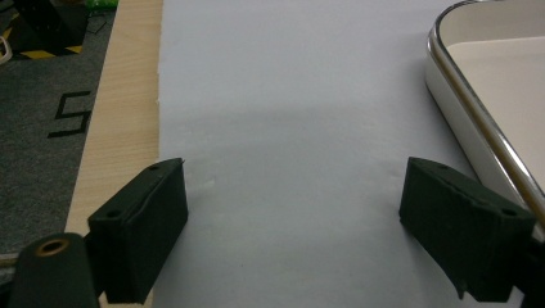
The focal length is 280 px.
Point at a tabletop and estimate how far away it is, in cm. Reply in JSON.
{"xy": [290, 96], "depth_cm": 13.7}
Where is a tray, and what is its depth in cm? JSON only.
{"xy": [480, 121], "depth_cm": 9.8}
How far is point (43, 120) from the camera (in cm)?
87.5
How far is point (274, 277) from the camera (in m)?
0.095
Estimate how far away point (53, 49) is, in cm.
100.9
